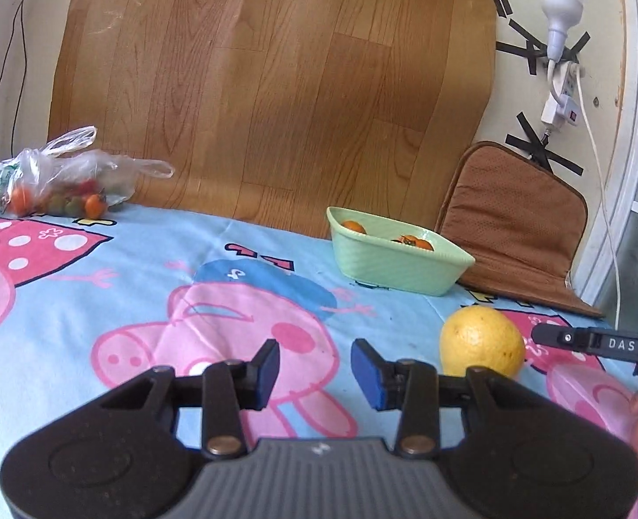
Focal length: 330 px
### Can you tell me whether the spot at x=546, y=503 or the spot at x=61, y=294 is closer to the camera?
The spot at x=546, y=503 is the nearer one.

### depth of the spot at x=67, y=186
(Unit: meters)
The camera is 0.321 metres from the spot at x=67, y=186.

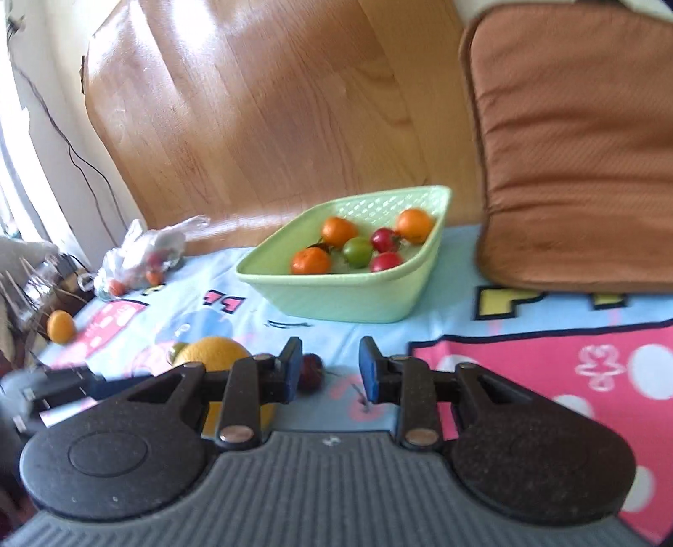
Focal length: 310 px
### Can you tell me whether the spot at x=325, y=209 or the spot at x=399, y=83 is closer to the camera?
The spot at x=399, y=83 is the nearer one.

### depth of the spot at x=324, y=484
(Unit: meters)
The camera is 0.043 metres from the spot at x=324, y=484.

